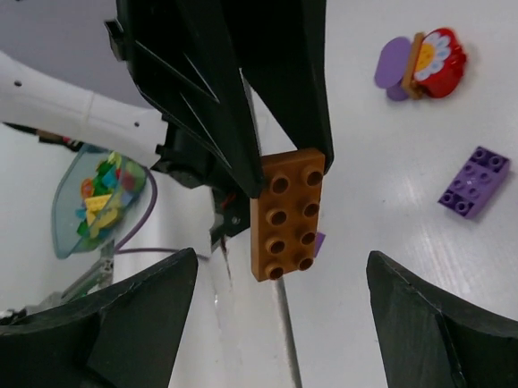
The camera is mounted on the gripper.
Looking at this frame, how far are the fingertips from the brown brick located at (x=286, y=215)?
The separation between the fingertips and the brown brick located at (x=286, y=215) measures 1.7 cm.
